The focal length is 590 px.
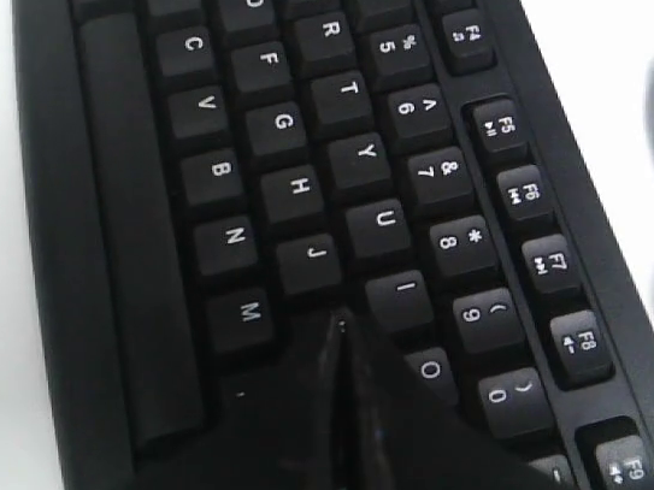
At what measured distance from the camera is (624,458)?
0.434ft

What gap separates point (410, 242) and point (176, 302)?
0.191ft

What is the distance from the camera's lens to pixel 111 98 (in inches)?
6.27

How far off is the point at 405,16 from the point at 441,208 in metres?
0.057

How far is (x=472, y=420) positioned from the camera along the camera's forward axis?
13.6cm

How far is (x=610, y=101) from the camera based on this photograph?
0.588ft

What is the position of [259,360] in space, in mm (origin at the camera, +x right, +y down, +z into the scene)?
(-16, 27, 141)

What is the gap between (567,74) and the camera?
0.595ft

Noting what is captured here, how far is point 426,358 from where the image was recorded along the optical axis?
13.8 centimetres

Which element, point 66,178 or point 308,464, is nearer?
point 308,464

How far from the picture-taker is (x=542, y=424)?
0.441 ft

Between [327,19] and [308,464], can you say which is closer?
[308,464]

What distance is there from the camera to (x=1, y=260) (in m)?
0.166

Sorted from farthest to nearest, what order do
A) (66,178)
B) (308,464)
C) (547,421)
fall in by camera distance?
(66,178) > (547,421) > (308,464)

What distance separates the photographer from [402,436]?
0.072m

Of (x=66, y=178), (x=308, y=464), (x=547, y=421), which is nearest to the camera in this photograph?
(x=308, y=464)

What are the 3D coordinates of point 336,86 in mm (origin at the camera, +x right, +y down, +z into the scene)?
(3, -42, 157)

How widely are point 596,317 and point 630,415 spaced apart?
2.3 centimetres

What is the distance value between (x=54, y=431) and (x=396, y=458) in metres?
0.118

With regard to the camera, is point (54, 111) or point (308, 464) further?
point (54, 111)

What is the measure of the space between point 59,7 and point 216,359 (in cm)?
11.1

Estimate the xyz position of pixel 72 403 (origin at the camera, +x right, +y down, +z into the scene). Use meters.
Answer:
(-0.060, 0.037, 0.143)

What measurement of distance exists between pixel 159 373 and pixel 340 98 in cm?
8.2
